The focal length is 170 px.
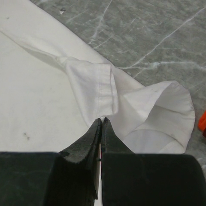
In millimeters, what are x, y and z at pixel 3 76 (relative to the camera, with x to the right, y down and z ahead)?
(-211, -56, 361)

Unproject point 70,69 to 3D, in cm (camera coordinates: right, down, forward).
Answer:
(-4.9, -5.0, 25.3)

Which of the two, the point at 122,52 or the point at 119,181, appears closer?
the point at 119,181

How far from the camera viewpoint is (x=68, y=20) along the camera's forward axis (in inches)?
14.44

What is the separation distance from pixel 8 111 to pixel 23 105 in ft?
0.11

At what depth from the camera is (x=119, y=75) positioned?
337 mm

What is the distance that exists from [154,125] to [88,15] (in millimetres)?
271

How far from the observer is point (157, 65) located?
33.9 cm

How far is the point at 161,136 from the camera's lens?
1.055 feet

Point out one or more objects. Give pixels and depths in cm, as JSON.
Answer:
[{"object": "sleeve", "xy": [161, 111], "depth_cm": 31.7}]

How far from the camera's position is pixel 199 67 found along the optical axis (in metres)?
0.33

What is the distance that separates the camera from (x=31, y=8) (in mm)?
375

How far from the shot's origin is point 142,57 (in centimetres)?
34.4

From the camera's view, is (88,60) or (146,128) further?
(88,60)

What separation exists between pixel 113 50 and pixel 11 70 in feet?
0.72

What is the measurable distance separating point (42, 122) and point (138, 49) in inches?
9.71

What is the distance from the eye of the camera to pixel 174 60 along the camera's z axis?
33.8 centimetres
